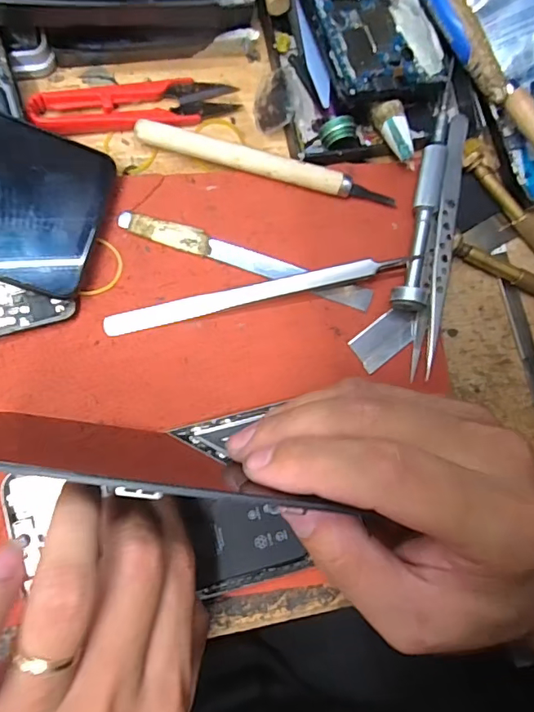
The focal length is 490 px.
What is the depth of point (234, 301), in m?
0.230
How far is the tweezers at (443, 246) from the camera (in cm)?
24.0
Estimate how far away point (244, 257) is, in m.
0.239
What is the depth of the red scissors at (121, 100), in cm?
24.4
